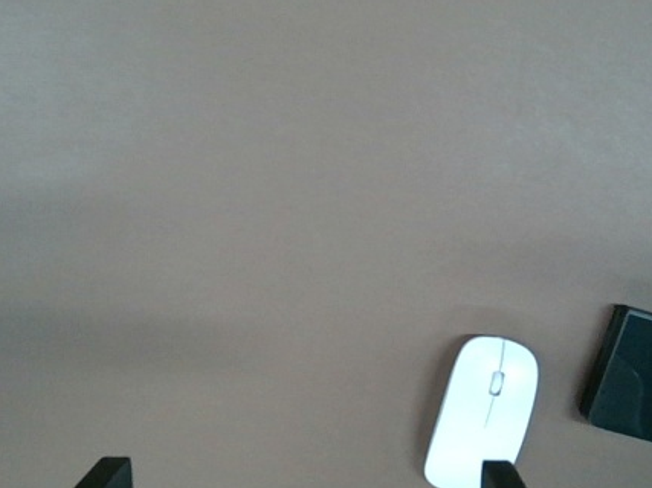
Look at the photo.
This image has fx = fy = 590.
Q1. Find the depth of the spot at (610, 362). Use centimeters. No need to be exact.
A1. 38 cm

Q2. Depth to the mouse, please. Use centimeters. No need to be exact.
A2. 37 cm

